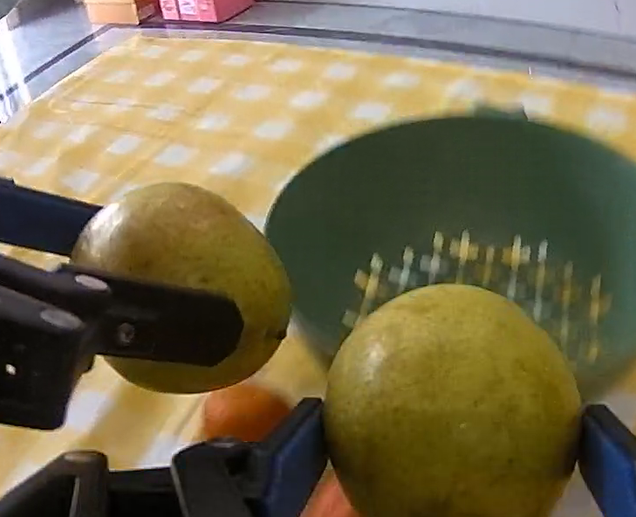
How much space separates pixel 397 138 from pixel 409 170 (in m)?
0.02

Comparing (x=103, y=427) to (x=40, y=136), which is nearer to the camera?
(x=103, y=427)

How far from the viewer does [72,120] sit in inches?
24.94

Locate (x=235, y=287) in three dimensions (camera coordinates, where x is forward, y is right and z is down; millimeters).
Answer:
(179, -23, 8)

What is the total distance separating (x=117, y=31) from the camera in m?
2.11

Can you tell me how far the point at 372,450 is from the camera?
0.387 ft

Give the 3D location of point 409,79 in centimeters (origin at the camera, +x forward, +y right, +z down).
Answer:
(58.1, 8.0, -16.4)

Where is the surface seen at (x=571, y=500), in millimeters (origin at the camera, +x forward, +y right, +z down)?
(259, 108, 108)

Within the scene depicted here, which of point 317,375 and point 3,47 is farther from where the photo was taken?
point 3,47

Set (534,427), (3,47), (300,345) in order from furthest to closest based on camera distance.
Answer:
(3,47), (300,345), (534,427)

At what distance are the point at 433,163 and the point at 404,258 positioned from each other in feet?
0.20

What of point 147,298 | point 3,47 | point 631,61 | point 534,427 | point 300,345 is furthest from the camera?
point 3,47

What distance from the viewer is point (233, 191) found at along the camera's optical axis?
19.04 inches

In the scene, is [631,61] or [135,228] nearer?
[135,228]

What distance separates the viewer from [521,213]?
1.216 feet

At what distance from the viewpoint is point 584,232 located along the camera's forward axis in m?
0.34

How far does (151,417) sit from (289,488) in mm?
253

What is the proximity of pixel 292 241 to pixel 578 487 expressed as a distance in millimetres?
179

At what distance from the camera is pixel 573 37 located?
1547 millimetres

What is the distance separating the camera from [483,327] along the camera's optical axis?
0.12m

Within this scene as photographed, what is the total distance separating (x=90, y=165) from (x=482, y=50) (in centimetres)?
124.5

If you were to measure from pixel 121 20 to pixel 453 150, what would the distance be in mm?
2063

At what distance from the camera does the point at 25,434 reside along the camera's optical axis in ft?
1.12
